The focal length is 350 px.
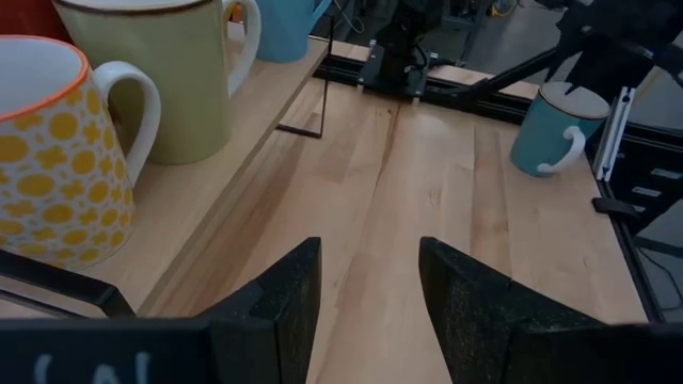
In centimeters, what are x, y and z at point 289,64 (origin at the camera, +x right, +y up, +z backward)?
(-6.3, 15.2, -40.0)

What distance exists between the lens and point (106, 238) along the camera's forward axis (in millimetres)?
196

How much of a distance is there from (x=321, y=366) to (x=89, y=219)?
230 mm

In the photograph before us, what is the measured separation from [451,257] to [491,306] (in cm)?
2.4

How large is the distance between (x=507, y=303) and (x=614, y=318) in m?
0.435

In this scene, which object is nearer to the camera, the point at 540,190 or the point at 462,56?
the point at 540,190

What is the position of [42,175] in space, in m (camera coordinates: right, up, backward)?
(-0.131, 0.009, -0.148)

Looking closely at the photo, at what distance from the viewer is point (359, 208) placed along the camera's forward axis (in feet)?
1.500

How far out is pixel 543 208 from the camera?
495 millimetres

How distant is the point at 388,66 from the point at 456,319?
61.8 centimetres

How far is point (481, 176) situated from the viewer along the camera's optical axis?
1.737ft

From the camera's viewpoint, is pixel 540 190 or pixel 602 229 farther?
pixel 540 190

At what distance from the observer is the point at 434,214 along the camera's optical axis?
464 millimetres

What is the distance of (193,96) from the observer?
23.1cm

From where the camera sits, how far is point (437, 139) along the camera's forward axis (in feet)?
1.916

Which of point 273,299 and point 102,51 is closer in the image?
point 273,299

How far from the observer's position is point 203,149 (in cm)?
26.7
